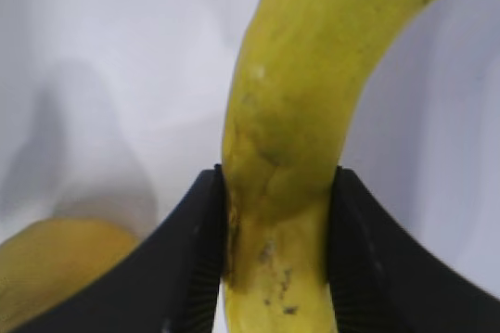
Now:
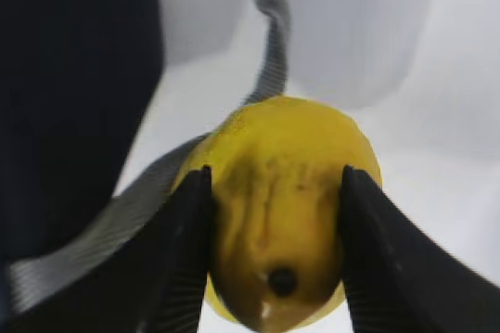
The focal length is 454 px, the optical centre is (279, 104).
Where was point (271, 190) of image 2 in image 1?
moved
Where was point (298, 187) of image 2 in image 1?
moved
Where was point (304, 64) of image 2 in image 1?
[13, 126]
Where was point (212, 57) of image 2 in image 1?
out of view
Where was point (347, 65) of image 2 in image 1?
[61, 114]
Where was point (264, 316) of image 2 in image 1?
moved
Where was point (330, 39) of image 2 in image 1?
[31, 88]
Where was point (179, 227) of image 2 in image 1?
on the gripper
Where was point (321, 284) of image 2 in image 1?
moved
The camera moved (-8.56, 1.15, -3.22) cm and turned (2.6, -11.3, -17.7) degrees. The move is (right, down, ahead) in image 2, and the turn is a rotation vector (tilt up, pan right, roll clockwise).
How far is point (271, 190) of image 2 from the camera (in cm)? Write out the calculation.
In image 1: it moved, so can't triangulate
Estimated depth ≈ 9.9 cm
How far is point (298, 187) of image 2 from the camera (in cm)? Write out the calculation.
In image 1: it moved, so can't triangulate
Estimated depth ≈ 10.1 cm
